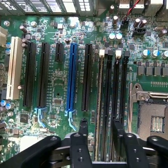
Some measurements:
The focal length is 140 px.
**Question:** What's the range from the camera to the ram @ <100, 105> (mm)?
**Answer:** Approximately 183mm

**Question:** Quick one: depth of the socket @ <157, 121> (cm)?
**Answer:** Approximately 17.4cm

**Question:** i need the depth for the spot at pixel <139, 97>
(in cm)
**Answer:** Approximately 17.4cm

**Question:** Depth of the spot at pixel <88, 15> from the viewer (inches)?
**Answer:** Approximately 7.5in

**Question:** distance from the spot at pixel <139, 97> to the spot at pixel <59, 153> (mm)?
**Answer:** Approximately 122mm

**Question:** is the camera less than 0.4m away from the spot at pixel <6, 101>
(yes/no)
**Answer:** Yes

